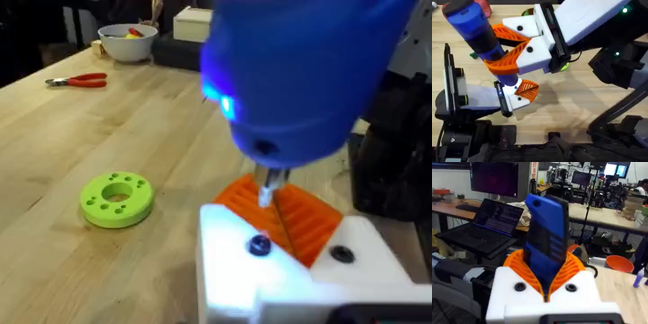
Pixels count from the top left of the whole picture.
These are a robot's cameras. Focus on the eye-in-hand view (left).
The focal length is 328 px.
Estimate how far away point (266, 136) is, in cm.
8.2
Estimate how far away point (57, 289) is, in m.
0.315
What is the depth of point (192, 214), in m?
0.403
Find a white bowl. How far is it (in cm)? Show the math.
Position in the image: (127, 41)
Edges: (102, 42), (151, 42)
Apparent size = 151 − 102 = 49 px
Real size ≈ 12.1 cm
Depth = focal length × real size ÷ apparent size = 328 × 12.1 ÷ 49 = 81.0 cm
